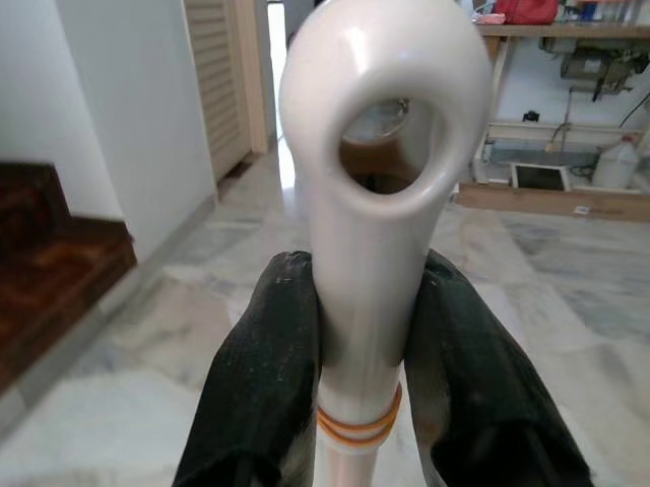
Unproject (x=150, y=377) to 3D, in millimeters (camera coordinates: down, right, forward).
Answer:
(323, -416, 981)

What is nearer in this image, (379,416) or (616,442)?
(379,416)

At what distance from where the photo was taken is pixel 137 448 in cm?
84.9

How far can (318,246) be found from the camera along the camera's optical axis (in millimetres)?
72

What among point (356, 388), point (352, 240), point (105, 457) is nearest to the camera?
point (352, 240)

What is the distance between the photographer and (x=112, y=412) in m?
0.907

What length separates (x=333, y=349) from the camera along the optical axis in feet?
0.277

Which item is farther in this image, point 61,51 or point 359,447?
point 61,51

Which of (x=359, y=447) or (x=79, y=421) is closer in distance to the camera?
(x=359, y=447)

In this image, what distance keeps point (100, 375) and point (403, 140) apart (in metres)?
1.120

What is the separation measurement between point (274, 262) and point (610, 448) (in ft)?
3.417

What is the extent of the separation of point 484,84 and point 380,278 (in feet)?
0.125

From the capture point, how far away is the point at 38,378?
0.918 metres

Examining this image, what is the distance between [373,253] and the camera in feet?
0.218

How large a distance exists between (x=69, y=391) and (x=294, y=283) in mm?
1099

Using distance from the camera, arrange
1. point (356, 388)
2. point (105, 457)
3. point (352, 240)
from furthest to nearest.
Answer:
point (105, 457)
point (356, 388)
point (352, 240)

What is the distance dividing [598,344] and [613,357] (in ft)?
0.154

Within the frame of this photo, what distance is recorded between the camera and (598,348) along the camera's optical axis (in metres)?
1.044

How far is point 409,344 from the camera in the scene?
86 mm

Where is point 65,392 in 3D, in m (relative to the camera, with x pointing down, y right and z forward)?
(0.345, -0.596, 0.946)

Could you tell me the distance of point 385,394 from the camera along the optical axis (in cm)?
9.7

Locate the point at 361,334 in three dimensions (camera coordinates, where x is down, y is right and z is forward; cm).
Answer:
(1.8, 0.7, 7.9)
